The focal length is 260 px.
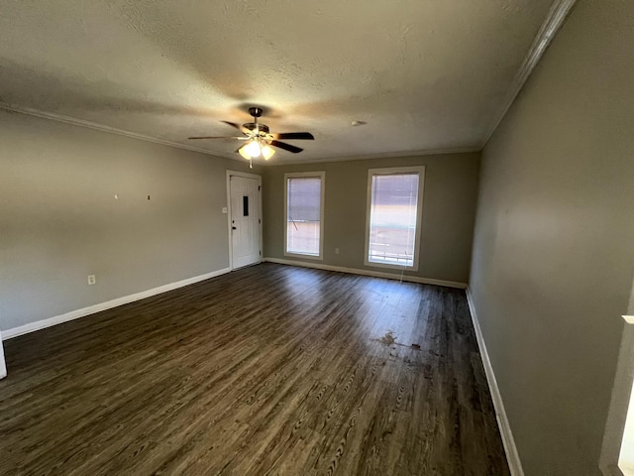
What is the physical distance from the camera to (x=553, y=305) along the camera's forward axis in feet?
3.87

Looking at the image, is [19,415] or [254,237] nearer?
[19,415]

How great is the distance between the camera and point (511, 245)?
6.39 ft

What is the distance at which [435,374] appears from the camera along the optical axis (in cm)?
228

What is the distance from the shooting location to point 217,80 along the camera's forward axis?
2068 millimetres

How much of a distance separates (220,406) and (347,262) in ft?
13.1

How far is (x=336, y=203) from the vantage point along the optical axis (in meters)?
5.53

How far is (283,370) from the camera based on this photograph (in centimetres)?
231

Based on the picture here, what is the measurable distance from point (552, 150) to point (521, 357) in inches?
45.8

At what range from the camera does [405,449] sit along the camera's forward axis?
1.59m

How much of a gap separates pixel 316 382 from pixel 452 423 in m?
1.00

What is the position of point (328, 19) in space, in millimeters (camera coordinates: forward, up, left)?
(1386, 1157, -60)

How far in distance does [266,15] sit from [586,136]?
1549 mm

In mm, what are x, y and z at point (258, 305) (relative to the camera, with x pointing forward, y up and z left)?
(3729, -967, 840)

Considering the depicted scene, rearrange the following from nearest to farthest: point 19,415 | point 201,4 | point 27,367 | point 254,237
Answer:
1. point 201,4
2. point 19,415
3. point 27,367
4. point 254,237

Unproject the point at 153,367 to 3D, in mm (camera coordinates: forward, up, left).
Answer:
(2326, -1149, 1458)

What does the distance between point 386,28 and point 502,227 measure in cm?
182

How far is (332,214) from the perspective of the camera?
5.61 meters

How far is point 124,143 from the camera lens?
358cm

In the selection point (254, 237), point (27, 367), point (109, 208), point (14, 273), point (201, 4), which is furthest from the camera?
point (254, 237)

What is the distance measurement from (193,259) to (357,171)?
11.6 feet

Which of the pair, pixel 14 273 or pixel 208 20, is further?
pixel 14 273

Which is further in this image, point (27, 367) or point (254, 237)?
point (254, 237)
